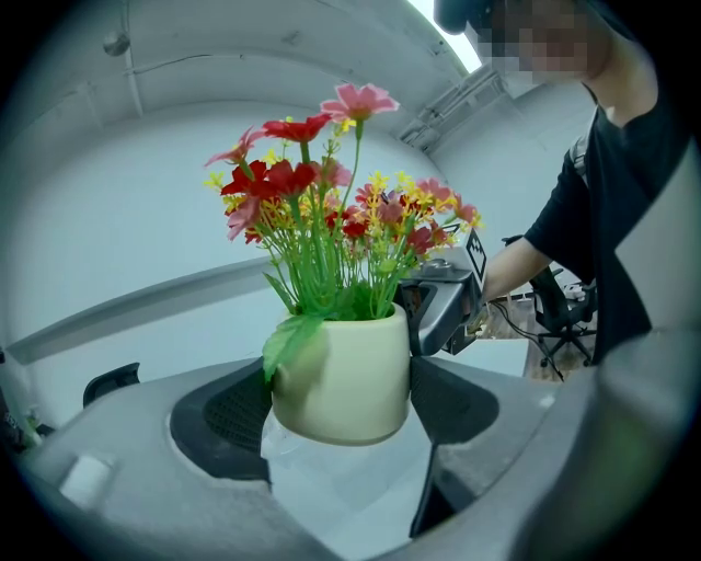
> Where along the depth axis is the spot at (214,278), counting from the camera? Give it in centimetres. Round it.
80 centimetres
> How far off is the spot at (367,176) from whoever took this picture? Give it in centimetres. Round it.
144 centimetres
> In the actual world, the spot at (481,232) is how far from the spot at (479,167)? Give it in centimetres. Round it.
109 centimetres
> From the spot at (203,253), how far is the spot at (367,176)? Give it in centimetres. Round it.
146 centimetres
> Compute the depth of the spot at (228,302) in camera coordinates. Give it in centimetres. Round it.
81 centimetres
